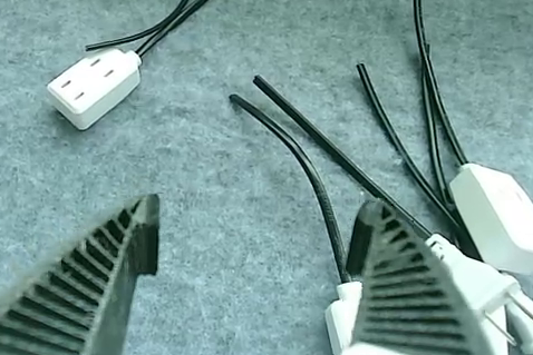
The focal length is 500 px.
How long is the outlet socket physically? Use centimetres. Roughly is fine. 6
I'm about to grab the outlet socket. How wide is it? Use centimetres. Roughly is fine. 3
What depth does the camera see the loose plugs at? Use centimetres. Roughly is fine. 22
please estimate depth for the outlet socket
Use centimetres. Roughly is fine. 29
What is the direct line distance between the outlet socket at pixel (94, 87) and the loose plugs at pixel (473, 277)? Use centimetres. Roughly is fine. 21
